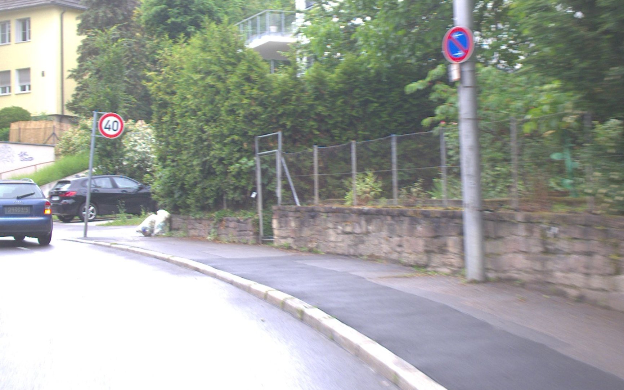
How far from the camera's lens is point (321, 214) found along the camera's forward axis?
21.2 m

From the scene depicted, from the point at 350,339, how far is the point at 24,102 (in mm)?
60650

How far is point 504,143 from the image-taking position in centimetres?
2222

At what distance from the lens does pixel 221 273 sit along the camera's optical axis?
17.3 m

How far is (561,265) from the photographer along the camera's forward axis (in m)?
12.4

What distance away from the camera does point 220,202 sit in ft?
87.9

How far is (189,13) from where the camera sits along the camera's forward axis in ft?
217

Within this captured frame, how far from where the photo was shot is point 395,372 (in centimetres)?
884

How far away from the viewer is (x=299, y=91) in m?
25.0

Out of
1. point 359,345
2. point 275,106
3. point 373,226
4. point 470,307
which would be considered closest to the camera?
point 359,345

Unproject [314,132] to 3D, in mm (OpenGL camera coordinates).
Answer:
(53, 1271, -25153)

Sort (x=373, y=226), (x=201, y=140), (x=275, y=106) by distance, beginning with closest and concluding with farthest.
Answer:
1. (x=373, y=226)
2. (x=275, y=106)
3. (x=201, y=140)

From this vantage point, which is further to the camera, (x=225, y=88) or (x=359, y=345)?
(x=225, y=88)

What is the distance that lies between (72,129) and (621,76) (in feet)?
167

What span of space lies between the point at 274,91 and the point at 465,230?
10.4 meters

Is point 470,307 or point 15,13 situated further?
point 15,13

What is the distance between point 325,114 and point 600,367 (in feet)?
55.0

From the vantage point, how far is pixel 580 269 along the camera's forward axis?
11.9 m

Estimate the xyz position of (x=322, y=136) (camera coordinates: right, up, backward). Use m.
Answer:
(0.22, 1.17, -25.05)

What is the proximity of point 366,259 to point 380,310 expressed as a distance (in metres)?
7.36

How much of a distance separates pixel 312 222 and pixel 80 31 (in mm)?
48641

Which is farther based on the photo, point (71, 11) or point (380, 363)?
point (71, 11)

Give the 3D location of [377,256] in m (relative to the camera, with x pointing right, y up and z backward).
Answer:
(0.98, -0.91, -18.51)
